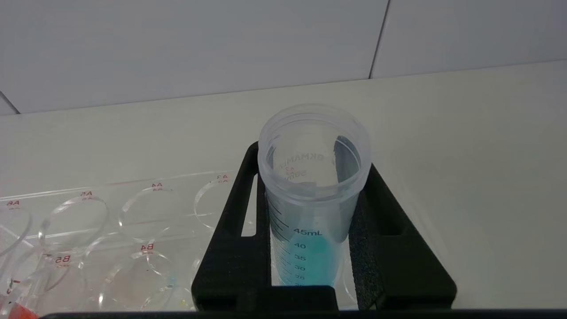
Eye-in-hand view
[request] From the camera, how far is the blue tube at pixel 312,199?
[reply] I'd estimate 0.083 m.
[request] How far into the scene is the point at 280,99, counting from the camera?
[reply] Depth: 0.330 m.
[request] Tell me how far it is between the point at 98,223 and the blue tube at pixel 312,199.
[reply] Roughly 0.220 m in a straight line.
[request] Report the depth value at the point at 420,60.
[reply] Maybe 0.335 m.
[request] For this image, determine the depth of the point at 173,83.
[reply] About 0.316 m from the camera.
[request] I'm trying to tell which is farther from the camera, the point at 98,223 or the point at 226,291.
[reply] The point at 98,223 is more distant.
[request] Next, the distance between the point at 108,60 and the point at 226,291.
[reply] That's roughly 0.301 m.
